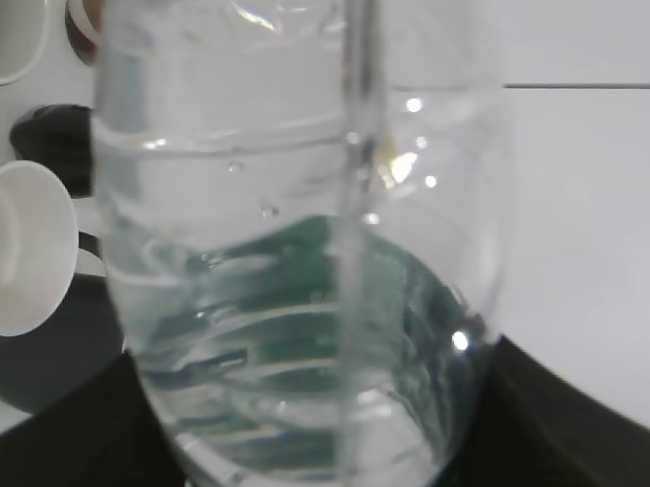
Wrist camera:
The z-distance from the camera to the surface at x=45, y=149 is 31.0 cm.
The z-distance from the camera to the surface at x=5, y=388 is 30.6 cm.
In this photo, of the surface at x=497, y=366 and the surface at x=561, y=287, the more distant one is the surface at x=561, y=287.
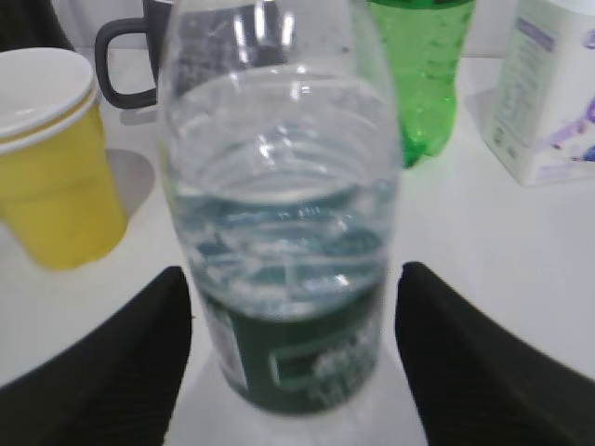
The z-distance from the camera to the surface at x=402, y=346 is 11.6 cm.
The z-distance from the camera to the surface at x=538, y=166 is 23.3 cm.
In this photo, of the surface at x=555, y=346 and the surface at x=38, y=51, the more distant one is the surface at x=38, y=51.
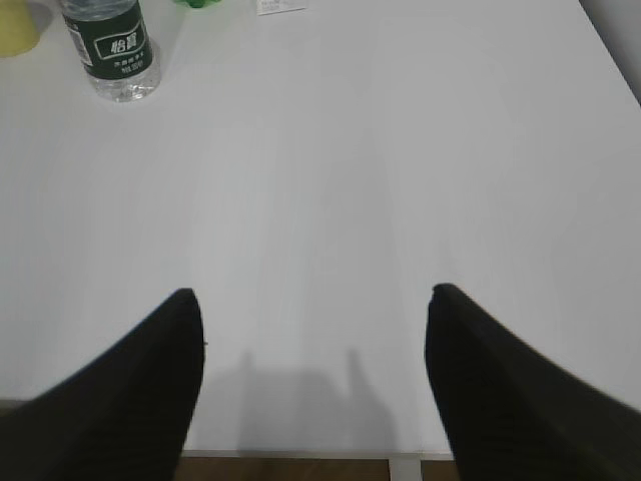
The z-distance from the camera to the surface at x=280, y=415 is 25.8 cm.
The z-distance from the camera to the surface at x=124, y=287 is 30.5 cm.
In this photo, of the surface at x=463, y=221 and the surface at x=516, y=332, the more distant one is the surface at x=463, y=221.
